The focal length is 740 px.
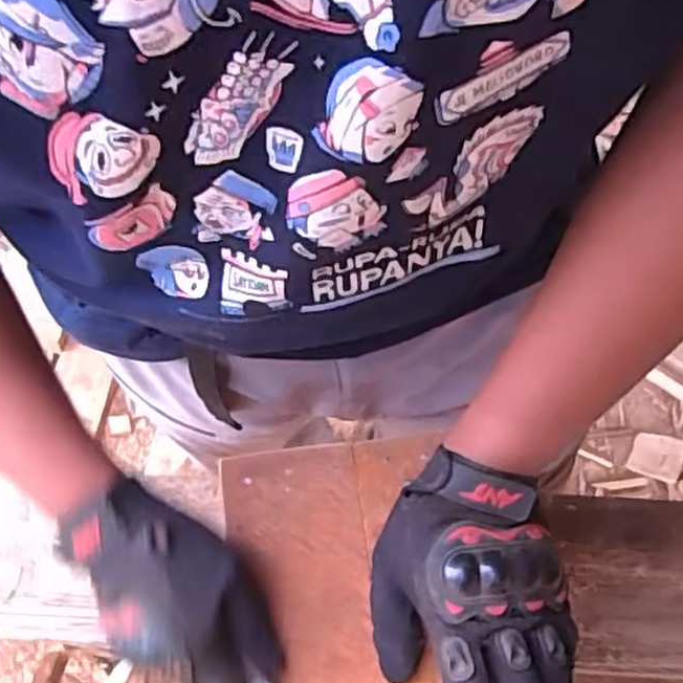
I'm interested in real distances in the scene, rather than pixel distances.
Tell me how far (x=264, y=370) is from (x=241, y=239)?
0.185 meters

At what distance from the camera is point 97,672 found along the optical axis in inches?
46.54

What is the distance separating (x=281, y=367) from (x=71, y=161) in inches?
9.97

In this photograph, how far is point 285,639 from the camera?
1.443 ft

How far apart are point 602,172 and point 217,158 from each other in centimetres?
17.4

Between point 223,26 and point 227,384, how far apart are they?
1.025 ft

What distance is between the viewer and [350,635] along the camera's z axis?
44.6 cm

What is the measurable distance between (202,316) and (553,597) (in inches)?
10.25

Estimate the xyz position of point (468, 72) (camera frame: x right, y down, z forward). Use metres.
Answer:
(0.040, -0.085, 0.266)

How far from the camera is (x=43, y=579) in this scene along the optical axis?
0.610 metres

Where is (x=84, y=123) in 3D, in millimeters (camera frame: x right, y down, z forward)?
(-93, -76, 275)

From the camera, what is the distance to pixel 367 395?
57.3 cm

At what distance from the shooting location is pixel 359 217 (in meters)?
0.317

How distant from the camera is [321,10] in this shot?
0.832 feet

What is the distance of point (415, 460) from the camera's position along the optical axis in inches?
19.72

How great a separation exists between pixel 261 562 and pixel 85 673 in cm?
92.6

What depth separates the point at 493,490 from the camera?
431 millimetres

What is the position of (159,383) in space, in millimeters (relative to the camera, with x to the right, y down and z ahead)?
(-144, 36, 574)
